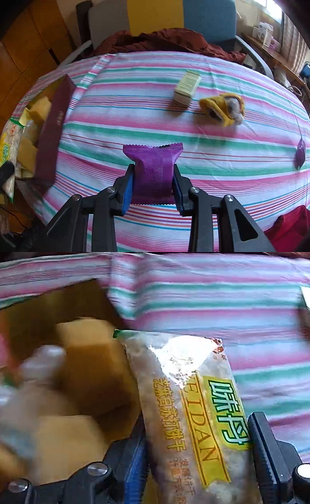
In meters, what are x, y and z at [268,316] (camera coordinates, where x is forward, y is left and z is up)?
(0.357, -0.162, 0.087)

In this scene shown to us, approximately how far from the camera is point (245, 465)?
9.6 cm

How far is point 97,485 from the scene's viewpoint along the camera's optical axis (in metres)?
0.077

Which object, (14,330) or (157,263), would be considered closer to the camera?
(14,330)

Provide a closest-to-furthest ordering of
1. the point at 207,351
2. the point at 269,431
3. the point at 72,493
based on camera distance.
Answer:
the point at 72,493 → the point at 269,431 → the point at 207,351

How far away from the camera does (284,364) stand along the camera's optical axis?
0.298m

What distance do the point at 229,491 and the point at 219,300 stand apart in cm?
33.3

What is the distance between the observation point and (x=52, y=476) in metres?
0.143

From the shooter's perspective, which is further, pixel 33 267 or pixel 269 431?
pixel 33 267

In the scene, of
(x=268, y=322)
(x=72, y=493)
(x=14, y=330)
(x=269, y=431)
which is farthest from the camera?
(x=268, y=322)

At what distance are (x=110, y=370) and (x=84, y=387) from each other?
0.027 m

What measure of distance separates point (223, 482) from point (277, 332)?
11.67 inches

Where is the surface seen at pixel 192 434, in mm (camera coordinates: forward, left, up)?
(100, -14, -21)

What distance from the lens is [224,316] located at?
13.91 inches

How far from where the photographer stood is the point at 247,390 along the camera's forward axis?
0.897ft

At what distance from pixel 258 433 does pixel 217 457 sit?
0.019 meters

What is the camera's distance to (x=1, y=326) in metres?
0.305

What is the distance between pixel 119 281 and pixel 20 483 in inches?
15.13

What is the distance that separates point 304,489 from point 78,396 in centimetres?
19.5

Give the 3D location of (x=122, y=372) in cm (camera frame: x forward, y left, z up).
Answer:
(23.4, 2.8, 0.4)

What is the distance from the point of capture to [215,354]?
12.7cm

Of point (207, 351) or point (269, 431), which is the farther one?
point (207, 351)

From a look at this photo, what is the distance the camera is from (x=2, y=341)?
29.7cm
